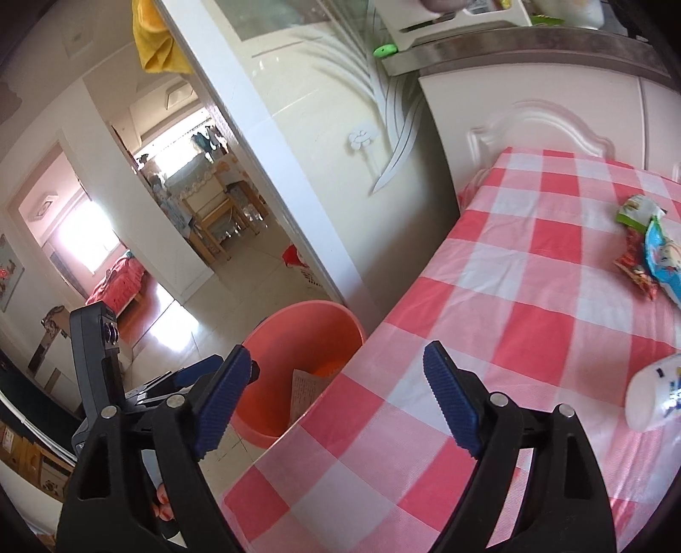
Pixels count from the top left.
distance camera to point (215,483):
698 millimetres
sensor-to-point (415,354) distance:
187 millimetres
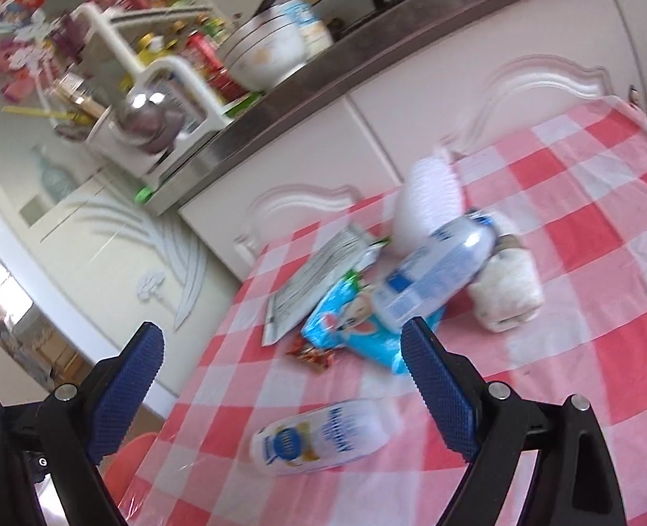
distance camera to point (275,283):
439 millimetres
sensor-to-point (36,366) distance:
1546 millimetres
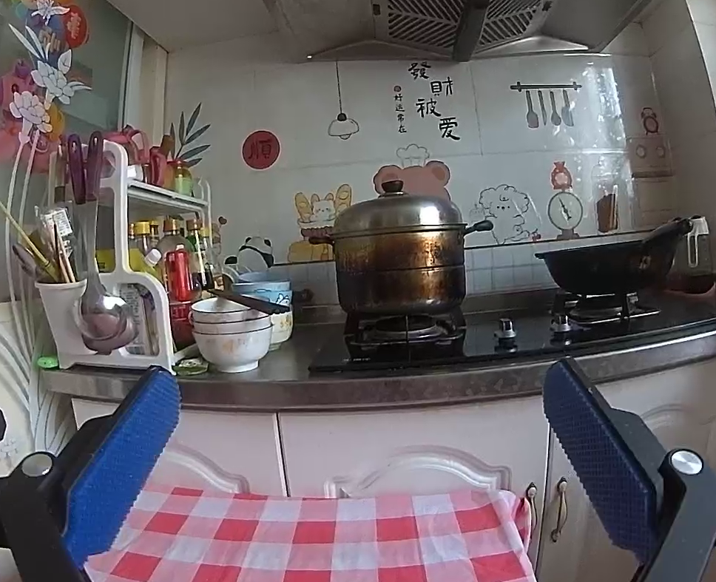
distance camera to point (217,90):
1140 millimetres
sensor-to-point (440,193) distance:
1118 millimetres
